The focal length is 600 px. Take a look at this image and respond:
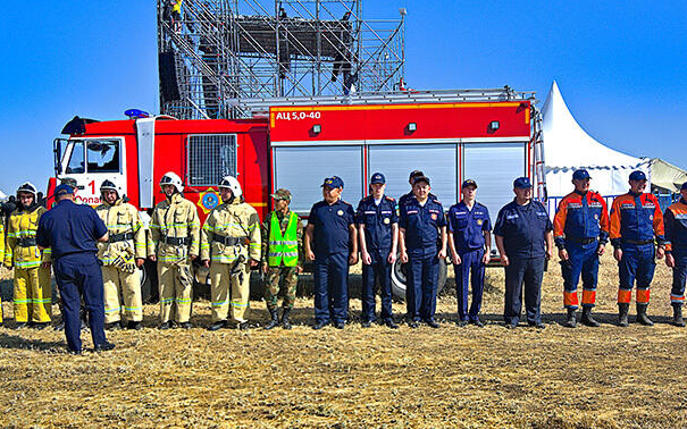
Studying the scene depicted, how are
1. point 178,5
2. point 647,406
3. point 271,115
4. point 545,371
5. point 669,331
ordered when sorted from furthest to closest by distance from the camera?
point 178,5, point 271,115, point 669,331, point 545,371, point 647,406

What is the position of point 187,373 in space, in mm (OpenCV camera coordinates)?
(-1418, 1453, 5406)

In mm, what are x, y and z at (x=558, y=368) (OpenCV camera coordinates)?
(1991, 1430, 5617)

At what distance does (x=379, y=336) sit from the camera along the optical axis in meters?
6.99

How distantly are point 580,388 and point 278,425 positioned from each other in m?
2.55

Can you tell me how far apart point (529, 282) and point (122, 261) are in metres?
5.00

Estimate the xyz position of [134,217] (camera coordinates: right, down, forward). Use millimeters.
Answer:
(-2592, 35, 7393)

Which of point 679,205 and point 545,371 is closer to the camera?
point 545,371

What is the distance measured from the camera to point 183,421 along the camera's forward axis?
418 cm

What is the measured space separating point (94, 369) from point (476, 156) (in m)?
6.01

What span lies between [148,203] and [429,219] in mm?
4413

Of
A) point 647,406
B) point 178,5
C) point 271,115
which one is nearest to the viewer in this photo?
point 647,406

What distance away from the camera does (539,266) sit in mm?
7462

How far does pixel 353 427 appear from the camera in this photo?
4.08m

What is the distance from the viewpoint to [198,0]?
19.9 meters

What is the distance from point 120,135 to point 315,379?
5.76m

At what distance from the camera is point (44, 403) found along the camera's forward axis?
4.58 metres

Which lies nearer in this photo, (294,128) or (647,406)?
(647,406)

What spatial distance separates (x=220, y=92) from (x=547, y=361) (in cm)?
1581

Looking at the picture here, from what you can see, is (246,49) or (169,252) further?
(246,49)

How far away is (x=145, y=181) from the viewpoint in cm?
919

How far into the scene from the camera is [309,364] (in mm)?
5689

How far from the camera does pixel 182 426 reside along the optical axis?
409cm
